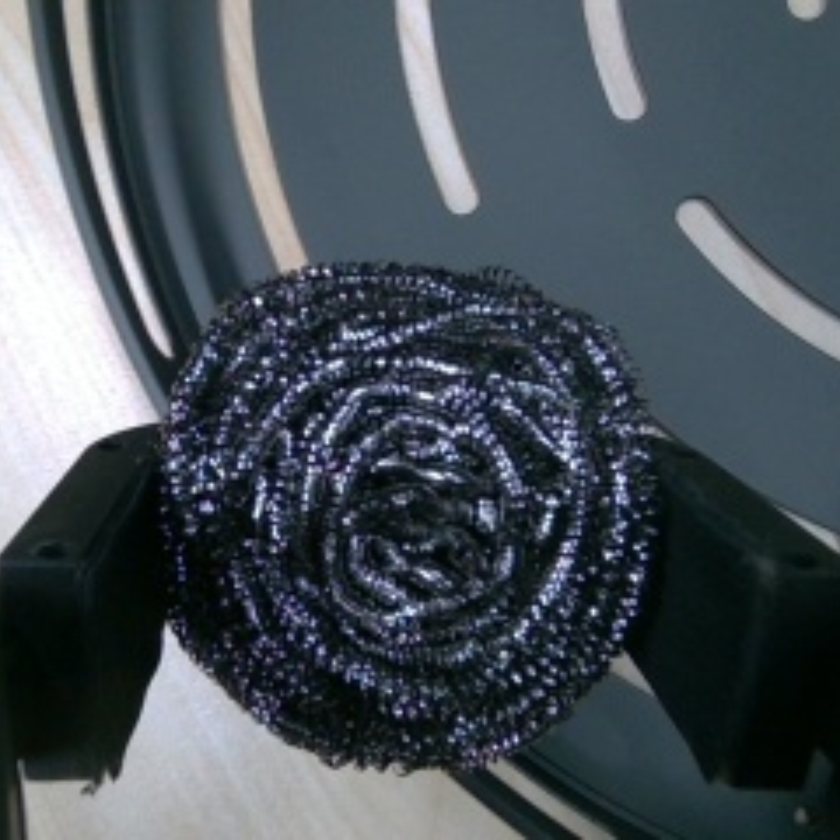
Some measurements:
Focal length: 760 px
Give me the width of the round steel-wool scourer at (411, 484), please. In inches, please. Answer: 2.1
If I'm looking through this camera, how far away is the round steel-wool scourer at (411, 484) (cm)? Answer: 7.9
